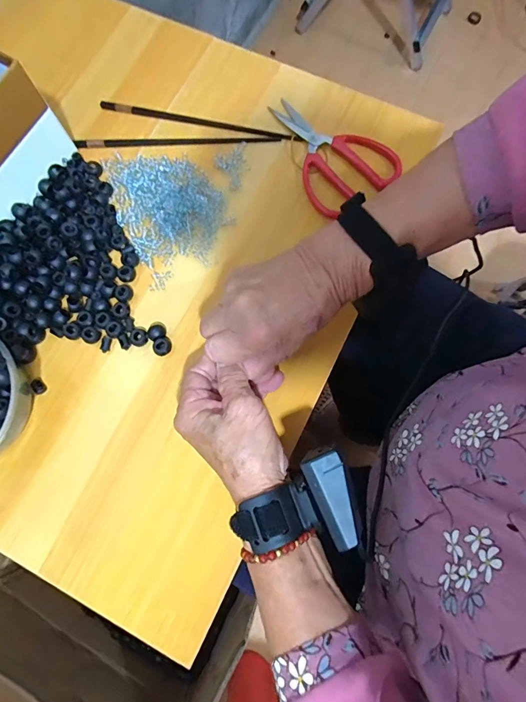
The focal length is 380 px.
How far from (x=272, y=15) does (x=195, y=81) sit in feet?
3.128

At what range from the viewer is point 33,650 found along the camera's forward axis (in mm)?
571

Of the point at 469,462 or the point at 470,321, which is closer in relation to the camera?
the point at 469,462

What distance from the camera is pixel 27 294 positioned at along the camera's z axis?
0.382 metres

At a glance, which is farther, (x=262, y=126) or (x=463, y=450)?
(x=262, y=126)

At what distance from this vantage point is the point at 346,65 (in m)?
1.034

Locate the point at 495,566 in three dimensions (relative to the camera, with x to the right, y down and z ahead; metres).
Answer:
(0.134, 0.124, 0.221)

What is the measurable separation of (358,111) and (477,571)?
1.544 ft

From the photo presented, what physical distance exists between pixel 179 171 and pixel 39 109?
0.456 feet

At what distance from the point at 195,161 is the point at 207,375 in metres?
0.250

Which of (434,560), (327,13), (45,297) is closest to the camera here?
(434,560)

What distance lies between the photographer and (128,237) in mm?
407

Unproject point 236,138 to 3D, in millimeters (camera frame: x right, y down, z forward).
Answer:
(-30, -241, 436)

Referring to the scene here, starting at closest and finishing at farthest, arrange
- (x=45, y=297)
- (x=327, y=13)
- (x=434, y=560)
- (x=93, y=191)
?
(x=434, y=560), (x=45, y=297), (x=93, y=191), (x=327, y=13)

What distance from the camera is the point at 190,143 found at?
0.437m

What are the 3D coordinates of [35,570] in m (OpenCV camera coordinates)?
(-0.201, 0.194, 0.339)

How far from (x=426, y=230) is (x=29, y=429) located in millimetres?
394

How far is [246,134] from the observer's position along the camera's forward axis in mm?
437

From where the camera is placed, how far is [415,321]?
1.484 ft

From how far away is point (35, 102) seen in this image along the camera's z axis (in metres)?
0.365

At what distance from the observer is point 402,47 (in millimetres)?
1092

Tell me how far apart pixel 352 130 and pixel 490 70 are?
1016 mm

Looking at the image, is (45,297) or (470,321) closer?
(45,297)
